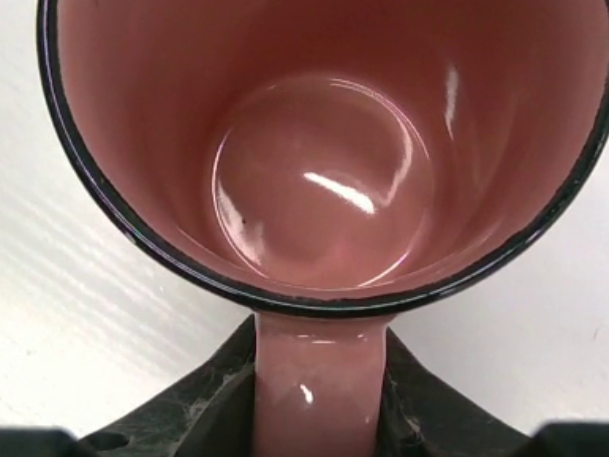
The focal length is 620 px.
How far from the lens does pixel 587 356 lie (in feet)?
0.753

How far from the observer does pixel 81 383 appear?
214 mm

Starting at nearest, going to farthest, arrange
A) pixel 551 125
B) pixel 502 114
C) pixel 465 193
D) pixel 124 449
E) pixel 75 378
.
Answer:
1. pixel 124 449
2. pixel 551 125
3. pixel 502 114
4. pixel 465 193
5. pixel 75 378

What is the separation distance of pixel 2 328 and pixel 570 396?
0.676 ft

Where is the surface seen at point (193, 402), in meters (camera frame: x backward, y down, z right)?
(-0.091, 0.026, -0.016)

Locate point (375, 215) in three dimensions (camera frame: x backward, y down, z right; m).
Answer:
(-0.163, -0.003, 0.019)

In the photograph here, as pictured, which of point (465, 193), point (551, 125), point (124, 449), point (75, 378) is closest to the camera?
point (124, 449)

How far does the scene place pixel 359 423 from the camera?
0.096m

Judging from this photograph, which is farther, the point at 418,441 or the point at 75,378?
the point at 75,378

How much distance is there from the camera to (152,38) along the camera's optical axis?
121mm

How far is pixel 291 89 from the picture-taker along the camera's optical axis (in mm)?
167

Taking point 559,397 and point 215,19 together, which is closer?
point 215,19

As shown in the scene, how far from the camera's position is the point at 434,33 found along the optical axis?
138 millimetres

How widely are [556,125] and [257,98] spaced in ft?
0.280

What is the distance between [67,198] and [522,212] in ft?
0.580

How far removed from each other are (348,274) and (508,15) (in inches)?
2.86

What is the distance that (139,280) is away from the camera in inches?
8.76

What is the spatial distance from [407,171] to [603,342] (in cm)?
12.5

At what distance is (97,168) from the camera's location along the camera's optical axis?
0.089 metres

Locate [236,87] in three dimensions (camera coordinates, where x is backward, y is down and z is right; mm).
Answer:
(-159, -35, -17)

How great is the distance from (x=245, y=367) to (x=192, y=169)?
0.062 metres

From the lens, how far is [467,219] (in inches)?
5.50

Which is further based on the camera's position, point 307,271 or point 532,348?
point 532,348
